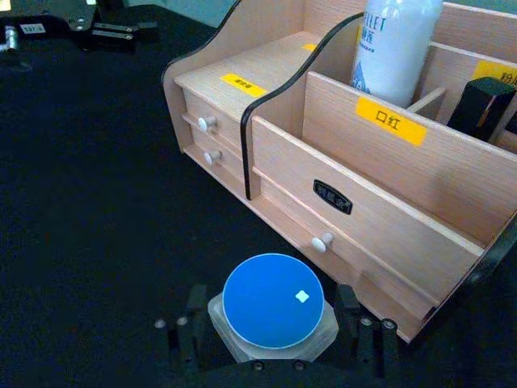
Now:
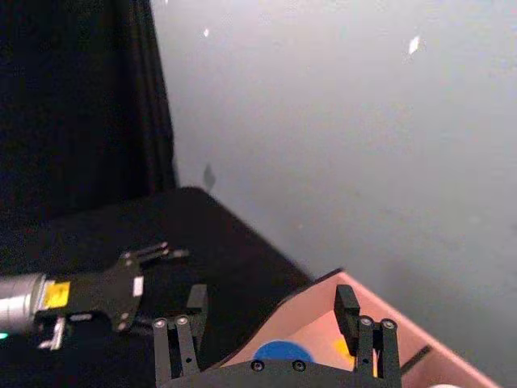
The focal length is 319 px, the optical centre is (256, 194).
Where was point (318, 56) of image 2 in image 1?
out of view
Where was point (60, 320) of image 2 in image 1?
[9, 28]
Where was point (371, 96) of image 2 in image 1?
out of view
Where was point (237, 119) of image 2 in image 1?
out of view
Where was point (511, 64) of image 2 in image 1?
out of view
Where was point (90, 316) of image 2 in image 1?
[42, 28]
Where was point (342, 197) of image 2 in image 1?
out of view
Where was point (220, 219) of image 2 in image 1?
[181, 24]
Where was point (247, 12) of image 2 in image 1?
out of view
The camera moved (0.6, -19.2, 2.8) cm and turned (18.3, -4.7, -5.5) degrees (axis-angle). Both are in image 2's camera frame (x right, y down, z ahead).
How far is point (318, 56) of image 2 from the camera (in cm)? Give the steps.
In image 1: out of view, so can't triangulate
Depth by eye ≈ 40.3 cm
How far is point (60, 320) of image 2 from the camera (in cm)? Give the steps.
In image 1: (9, 28)
Lens distortion: small
Corrected for the turn = (9, 28) rotated by (-18.3, 4.7, 5.5) degrees = (81, 130)
Parallax in y = 130 - 320 = -190 px
Pixels from centre = 130 - 194 = -64 px
Depth = (focal length * move down - pixels from centre * move ahead) / parallax = (319 * (-19.2) - (-64) * 2.8) / (-190) = (-6124.8 - (-179.2)) / (-190) = -5945.6 / (-190) = 31.3 cm
